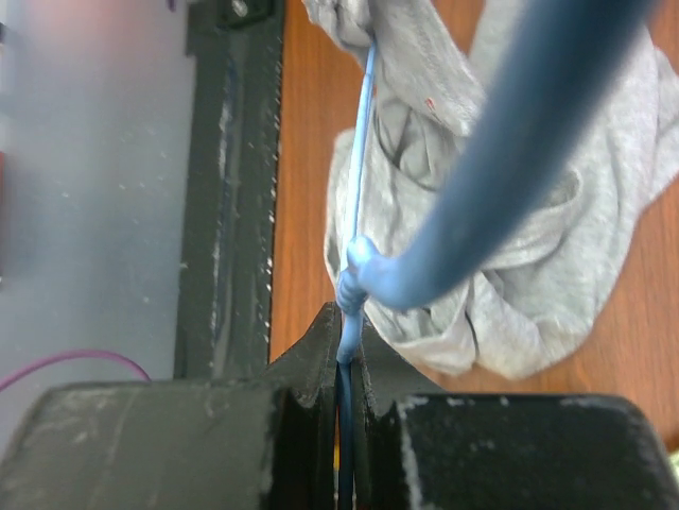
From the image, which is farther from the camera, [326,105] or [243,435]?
[326,105]

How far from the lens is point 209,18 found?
1.494ft

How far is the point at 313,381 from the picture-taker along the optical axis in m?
0.079

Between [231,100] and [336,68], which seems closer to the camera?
[336,68]

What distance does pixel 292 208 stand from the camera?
1.286 feet

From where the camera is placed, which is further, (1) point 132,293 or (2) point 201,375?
(1) point 132,293

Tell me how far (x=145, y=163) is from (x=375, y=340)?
45.5 cm

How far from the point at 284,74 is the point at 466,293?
289 millimetres

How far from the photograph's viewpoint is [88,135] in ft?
1.709

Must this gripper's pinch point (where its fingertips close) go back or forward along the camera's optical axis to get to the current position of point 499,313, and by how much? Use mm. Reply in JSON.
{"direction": "forward", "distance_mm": 108}

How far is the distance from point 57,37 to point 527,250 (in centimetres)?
67.6

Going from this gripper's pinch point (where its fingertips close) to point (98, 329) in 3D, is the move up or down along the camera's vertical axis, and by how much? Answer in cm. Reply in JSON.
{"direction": "down", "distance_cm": 6.1}

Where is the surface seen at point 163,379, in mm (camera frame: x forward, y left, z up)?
(428, 190, -122)

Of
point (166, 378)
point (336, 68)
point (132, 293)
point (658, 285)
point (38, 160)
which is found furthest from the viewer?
point (38, 160)

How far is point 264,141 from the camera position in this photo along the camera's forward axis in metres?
0.410

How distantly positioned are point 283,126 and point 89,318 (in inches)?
12.59

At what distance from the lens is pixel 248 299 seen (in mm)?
398

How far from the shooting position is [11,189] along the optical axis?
579 millimetres

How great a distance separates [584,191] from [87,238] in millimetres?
524

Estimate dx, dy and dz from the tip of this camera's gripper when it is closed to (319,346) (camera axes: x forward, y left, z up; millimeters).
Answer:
(-49, 5, -3)

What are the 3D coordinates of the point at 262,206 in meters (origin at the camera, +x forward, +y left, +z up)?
(0.403, 0.082, 0.053)

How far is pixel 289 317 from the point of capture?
1.250 ft

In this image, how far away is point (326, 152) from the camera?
38.3 cm

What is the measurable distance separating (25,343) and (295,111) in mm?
456

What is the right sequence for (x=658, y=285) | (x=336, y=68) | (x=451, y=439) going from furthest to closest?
(x=336, y=68), (x=658, y=285), (x=451, y=439)

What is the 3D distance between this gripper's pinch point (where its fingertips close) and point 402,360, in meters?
0.059

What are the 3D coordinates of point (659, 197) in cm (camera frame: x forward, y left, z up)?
(27.3, -20.6, 4.3)
